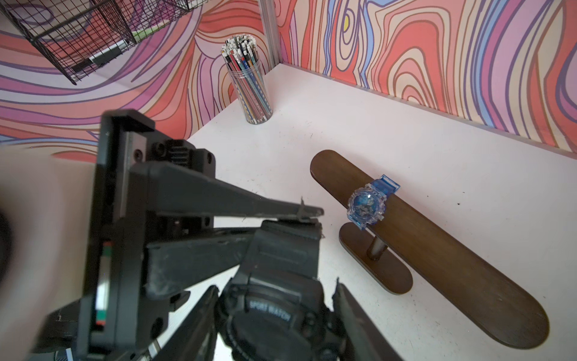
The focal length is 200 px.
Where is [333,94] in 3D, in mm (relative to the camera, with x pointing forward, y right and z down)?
(594, 161, -233)

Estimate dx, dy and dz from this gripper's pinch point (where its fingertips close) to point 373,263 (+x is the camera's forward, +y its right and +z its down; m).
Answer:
(0.234, 0.155, 0.076)

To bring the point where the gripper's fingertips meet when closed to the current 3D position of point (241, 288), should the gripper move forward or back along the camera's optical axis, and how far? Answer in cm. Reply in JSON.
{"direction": "back", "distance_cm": 1.9}

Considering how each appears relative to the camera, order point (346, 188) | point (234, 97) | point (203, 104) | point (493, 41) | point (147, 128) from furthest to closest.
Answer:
point (234, 97), point (203, 104), point (493, 41), point (346, 188), point (147, 128)

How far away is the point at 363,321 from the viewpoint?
70mm

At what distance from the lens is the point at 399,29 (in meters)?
0.47

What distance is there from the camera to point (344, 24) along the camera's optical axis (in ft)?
1.77

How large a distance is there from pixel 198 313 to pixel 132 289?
2.9 cm

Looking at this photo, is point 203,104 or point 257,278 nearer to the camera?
point 257,278

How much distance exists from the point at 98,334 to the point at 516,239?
1.674ft

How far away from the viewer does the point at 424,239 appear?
20.3 centimetres

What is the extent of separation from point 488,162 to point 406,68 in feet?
0.88

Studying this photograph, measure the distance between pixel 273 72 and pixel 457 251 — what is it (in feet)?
2.30

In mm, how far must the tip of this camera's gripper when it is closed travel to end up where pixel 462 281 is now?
192

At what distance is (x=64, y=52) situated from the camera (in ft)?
1.22

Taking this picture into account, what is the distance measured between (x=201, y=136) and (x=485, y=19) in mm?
673

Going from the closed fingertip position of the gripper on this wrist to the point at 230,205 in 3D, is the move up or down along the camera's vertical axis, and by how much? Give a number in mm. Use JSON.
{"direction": "up", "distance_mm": 40}

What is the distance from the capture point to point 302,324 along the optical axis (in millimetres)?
71

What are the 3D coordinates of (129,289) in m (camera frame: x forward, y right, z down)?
(0.079, -0.059, 0.040)

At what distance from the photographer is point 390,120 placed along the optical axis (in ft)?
1.64

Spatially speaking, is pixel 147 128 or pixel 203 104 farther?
pixel 203 104

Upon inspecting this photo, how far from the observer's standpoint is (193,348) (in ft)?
0.21

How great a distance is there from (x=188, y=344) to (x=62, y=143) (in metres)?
0.63

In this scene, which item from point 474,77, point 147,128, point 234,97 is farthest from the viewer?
point 234,97

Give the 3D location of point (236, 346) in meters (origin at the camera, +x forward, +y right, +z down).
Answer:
(0.078, -0.016, 0.060)

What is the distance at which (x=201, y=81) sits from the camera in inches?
24.56
